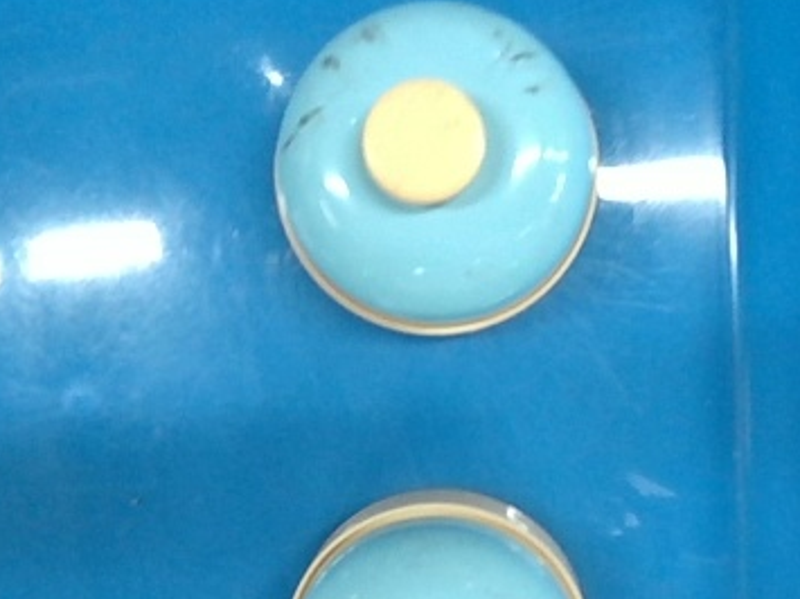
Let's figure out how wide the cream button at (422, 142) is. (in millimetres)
20 millimetres
